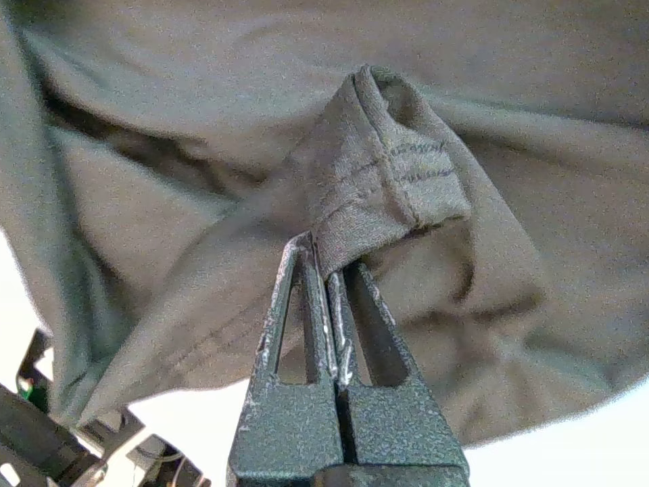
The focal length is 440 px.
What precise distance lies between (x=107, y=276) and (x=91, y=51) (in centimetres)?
10.1

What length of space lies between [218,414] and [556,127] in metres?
0.20

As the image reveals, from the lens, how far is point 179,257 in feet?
0.55

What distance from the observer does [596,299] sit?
17.1 cm

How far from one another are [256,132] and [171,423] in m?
0.17

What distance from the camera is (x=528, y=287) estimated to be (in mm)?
150

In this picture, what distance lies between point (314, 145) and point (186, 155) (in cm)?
6.3

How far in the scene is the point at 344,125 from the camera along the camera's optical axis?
0.13 m

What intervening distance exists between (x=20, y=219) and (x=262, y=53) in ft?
0.39

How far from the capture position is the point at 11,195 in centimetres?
15.8

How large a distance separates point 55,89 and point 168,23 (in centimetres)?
5.6

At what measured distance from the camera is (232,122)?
0.529ft

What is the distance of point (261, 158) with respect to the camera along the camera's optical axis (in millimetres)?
166

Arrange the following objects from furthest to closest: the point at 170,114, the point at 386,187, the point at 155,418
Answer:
1. the point at 155,418
2. the point at 170,114
3. the point at 386,187

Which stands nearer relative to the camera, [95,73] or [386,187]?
[386,187]

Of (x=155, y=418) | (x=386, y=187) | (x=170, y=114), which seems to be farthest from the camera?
(x=155, y=418)

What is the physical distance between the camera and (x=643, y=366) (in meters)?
0.17

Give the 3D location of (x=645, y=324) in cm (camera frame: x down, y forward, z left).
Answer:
(3.0, 16.9, -11.7)

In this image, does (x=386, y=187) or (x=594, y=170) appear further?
(x=594, y=170)

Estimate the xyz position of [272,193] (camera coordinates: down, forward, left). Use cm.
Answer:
(-1.7, 14.6, 1.8)

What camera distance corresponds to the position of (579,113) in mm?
170

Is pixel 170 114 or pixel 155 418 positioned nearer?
pixel 170 114

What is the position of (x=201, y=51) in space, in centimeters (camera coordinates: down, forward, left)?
(-8.1, 18.0, 5.2)
